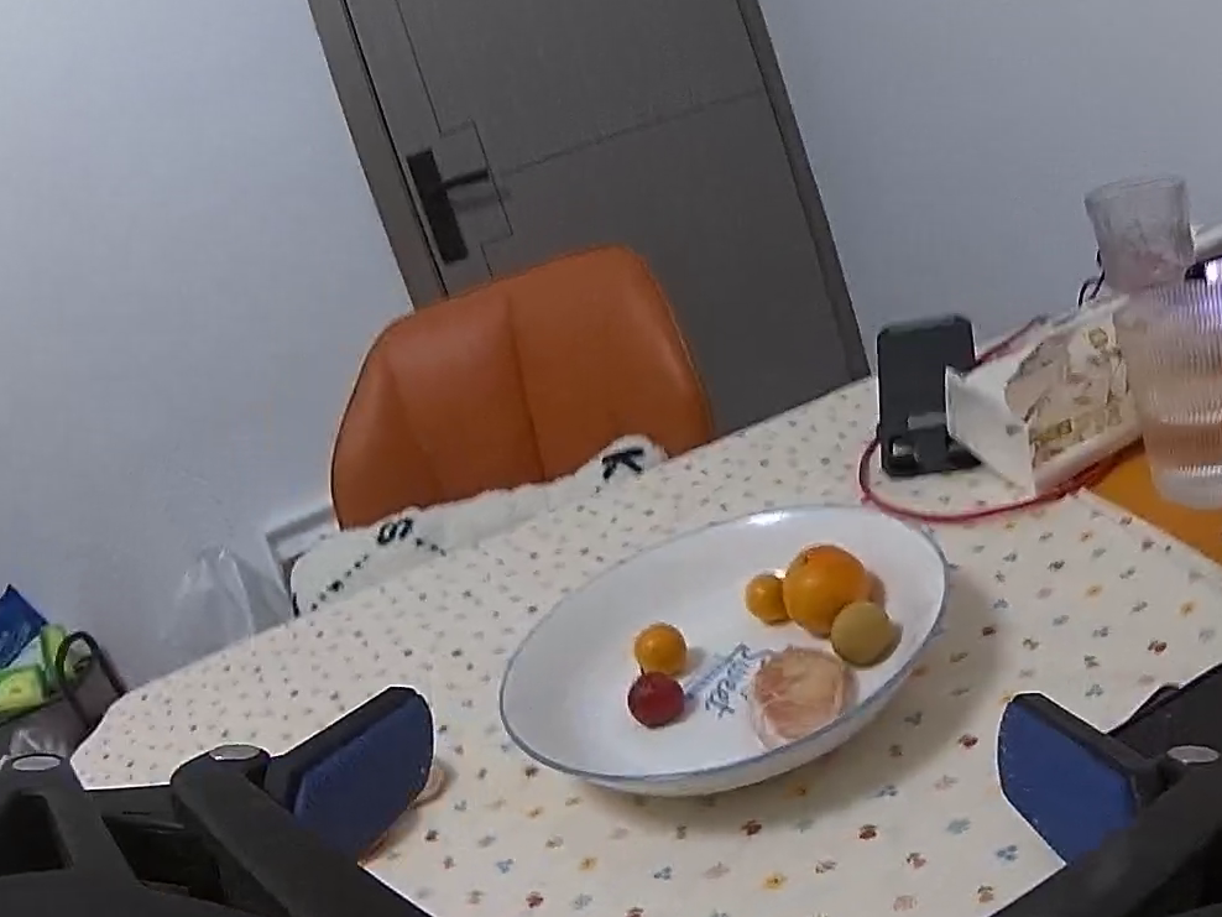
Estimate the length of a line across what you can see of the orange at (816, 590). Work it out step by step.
Real size ≈ 4.0 cm
Opposite edges: (790, 618), (852, 555)
Size in the image = √((852 − 790)² + (618 − 555)²) = 88 px
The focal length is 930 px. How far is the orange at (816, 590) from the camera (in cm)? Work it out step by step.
Depth = focal length × real size / size in the image = 930 × 4.0 / 88 = 42.3 cm
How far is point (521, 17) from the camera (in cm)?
167.0
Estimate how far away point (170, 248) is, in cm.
160.3
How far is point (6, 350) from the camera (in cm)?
153.5
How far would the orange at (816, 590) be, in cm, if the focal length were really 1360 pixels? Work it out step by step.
Depth = focal length × real size / size in the image = 1360 × 4.0 / 88 = 61.8 cm
